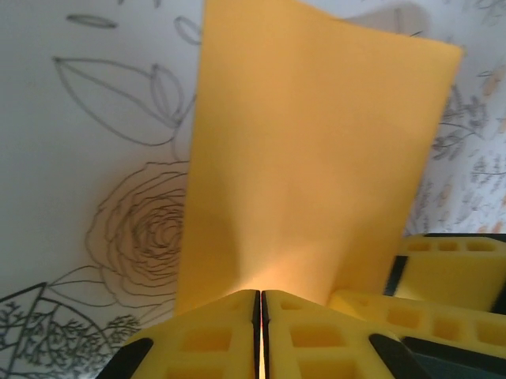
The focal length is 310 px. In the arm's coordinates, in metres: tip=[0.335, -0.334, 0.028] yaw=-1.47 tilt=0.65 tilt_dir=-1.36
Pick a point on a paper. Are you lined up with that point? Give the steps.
Paper: at (316, 158)
Spot straight below the gripper: (243, 285)
Gap right in the picture ≈ 0.028 m
Gap up in the picture ≈ 0.038 m
Picture right, in the arm's axes = (cos(yaw), sin(yaw)) = (cos(-1.47), sin(-1.47)) = (0.101, -0.995)
Picture up, in the arm's axes = (-sin(yaw), cos(yaw)) = (0.995, 0.101)
Move = gap right * picture right + gap up * picture up = 0.028 * (0.101, -0.995) + 0.038 * (0.995, 0.101) = (0.041, -0.024) m
Goal = tip + move = (0.335, -0.334) + (0.041, -0.024) = (0.376, -0.358) m
Distance to move = sqrt(0.041^2 + (-0.024)^2) = 0.048 m
Lined up (within 0.02 m)? 0.048 >= 0.02, so no
